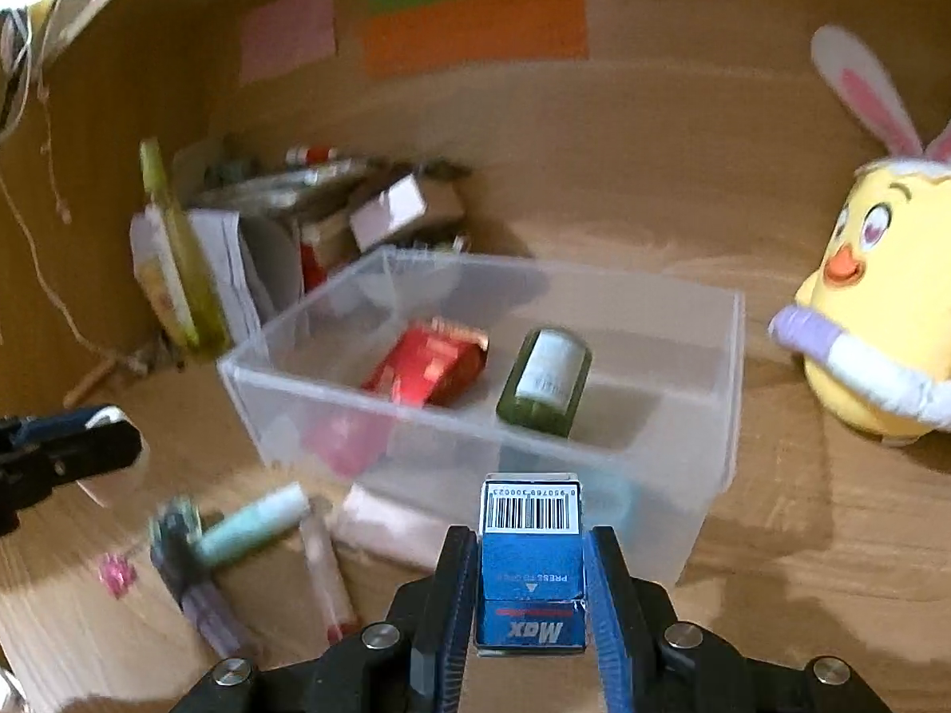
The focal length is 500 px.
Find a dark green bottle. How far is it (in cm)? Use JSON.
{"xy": [540, 398], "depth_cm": 24.6}
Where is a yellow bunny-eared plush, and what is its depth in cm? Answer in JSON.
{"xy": [913, 275], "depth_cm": 18.7}
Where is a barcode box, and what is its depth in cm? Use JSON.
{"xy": [532, 607], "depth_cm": 11.1}
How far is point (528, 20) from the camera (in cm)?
29.0
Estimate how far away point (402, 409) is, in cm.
19.7
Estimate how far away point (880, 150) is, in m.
0.251
